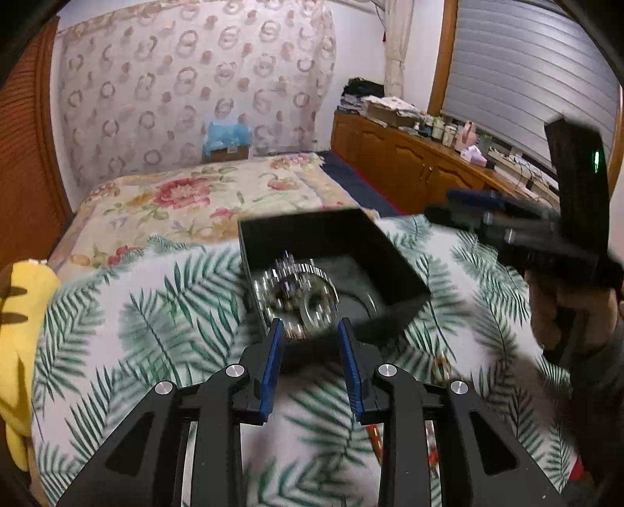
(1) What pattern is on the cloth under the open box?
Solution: Green fern-like leaves
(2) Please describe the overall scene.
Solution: This is a bedroom with a wooden cabinet along the right wall, a window with closed blinds and a padded panel at the back. An open box with shiny jewellery-like items sits on a patterned cloth in the middle. Gripper jaws reach in from the bottom, and a hand holds another device on the right.
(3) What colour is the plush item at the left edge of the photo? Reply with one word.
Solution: Yellow
(4) Let me check the distance from the leafy cloth at column 156, row 332 to the black box at column 406, row 289. Roughly is fine.
Solution: 22 centimetres
(5) camera to the spot at pixel column 323, row 169 distance pls
Roughly is fine.
Solution: 123 centimetres
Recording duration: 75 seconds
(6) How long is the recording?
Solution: 75 seconds
